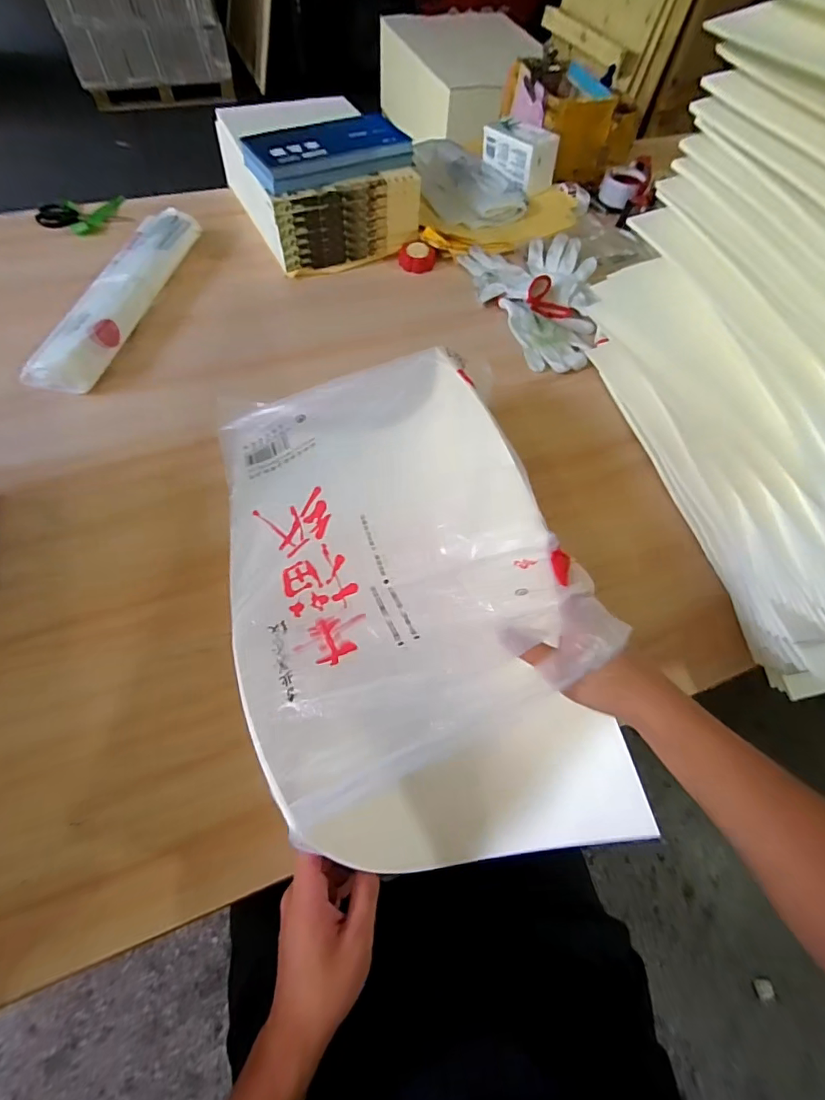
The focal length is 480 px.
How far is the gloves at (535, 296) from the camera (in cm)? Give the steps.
Endpoints: (458, 261), (596, 261)
Actual size ≈ 24.2 cm
Size in pixels = 596 − 458 = 138 px
Distance from the camera = focal length × actual size ÷ size in pixels = 480 × 24.2 ÷ 138 = 84.2 cm
